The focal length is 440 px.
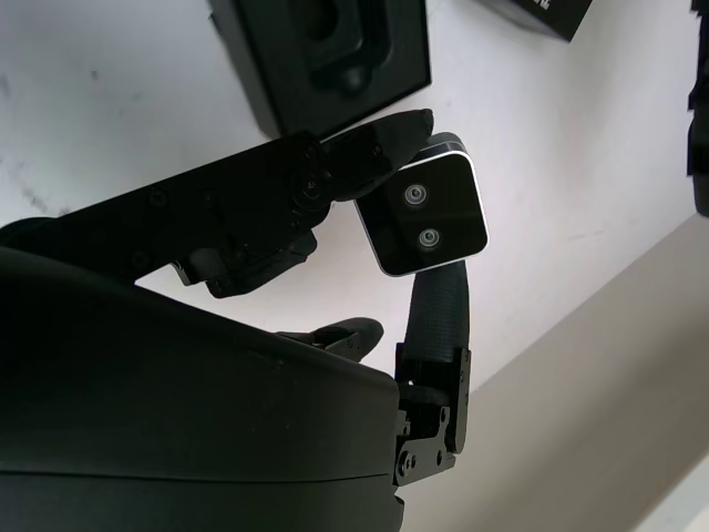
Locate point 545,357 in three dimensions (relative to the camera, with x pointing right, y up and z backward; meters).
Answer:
(0.281, -0.139, -0.670)

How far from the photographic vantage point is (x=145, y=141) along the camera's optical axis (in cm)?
20.9

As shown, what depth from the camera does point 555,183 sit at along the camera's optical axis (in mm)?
397

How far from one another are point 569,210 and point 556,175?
6.0cm

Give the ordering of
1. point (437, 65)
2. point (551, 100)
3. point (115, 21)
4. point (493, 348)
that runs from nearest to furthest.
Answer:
point (115, 21), point (437, 65), point (551, 100), point (493, 348)

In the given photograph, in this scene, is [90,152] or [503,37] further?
[503,37]

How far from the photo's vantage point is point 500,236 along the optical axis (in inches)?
15.75

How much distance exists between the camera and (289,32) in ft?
0.570

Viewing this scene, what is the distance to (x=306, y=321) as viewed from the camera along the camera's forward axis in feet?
1.171

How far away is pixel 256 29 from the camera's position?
166 millimetres

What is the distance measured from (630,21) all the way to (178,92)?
0.336 meters

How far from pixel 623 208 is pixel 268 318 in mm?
411

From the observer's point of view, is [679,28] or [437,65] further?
[679,28]

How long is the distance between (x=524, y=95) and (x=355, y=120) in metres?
0.171

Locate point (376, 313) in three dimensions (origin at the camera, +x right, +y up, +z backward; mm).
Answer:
(11, -41, -391)

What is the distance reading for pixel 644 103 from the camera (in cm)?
39.8

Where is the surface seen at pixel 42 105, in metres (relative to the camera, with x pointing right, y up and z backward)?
(-0.135, 0.068, -0.182)

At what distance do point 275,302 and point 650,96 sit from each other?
0.385 m

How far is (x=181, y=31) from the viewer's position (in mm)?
192

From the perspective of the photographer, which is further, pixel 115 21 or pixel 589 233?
pixel 589 233

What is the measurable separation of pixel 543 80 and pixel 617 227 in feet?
0.871

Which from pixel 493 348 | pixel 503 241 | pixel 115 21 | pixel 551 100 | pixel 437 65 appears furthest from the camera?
pixel 493 348

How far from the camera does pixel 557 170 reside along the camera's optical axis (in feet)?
1.269
